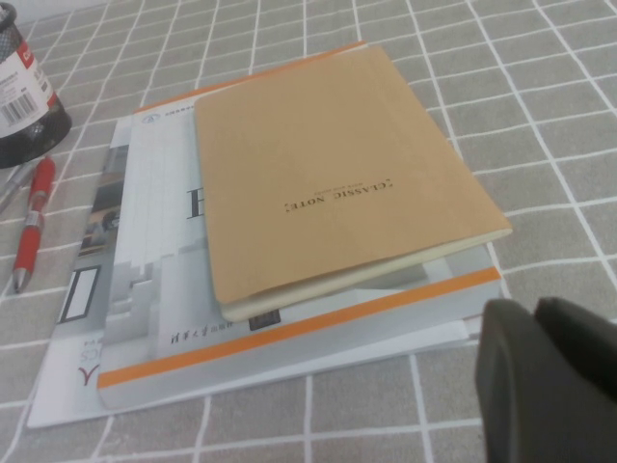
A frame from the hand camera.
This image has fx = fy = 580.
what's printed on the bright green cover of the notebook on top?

the cover is brown, and it says "classic note"

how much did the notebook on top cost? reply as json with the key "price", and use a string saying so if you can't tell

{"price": "can't tell from the photo"}

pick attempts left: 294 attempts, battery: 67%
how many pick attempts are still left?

there are 294 attempts left.

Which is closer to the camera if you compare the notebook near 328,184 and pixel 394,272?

Pixel 394,272

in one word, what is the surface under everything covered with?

tiles

